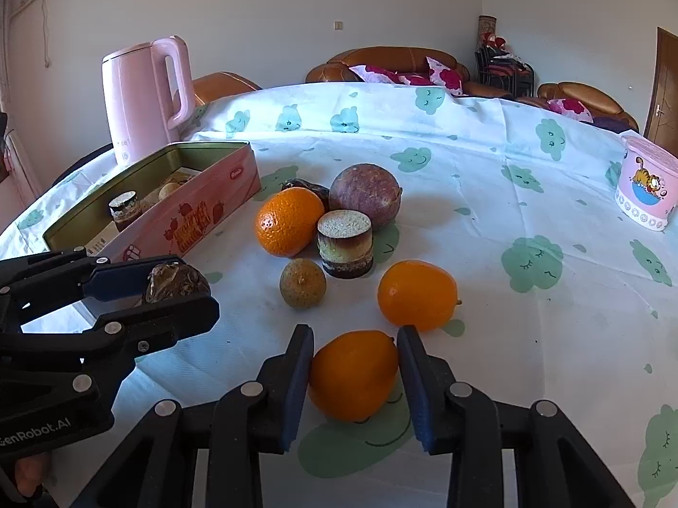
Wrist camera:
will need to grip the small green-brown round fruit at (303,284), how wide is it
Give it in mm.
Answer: Probably around 25 millimeters.
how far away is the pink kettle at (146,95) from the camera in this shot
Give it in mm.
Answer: It's about 348 millimeters away.
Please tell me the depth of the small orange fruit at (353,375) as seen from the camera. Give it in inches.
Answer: Around 4 inches.
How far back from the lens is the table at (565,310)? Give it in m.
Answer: I'd say 0.14 meters.
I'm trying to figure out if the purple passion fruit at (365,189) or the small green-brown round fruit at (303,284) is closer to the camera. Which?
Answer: The small green-brown round fruit, it seems.
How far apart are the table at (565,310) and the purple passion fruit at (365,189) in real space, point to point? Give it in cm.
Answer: 15 centimeters or so.
